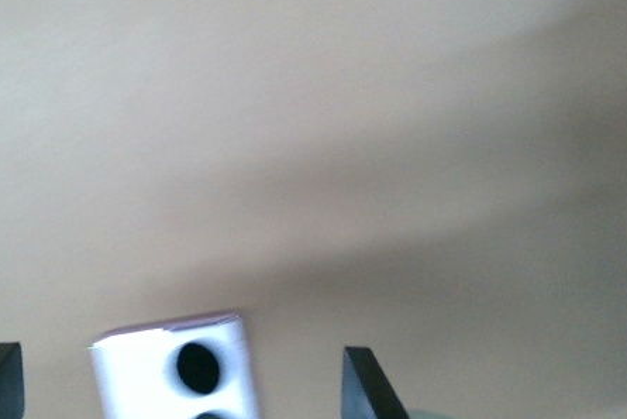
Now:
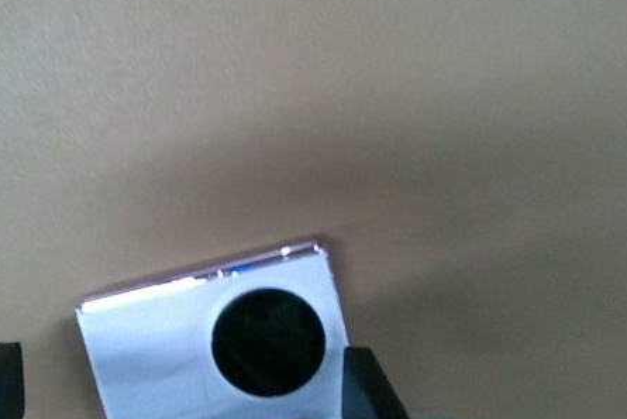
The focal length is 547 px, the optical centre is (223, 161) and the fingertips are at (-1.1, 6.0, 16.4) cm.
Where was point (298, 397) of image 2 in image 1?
[210, 398]
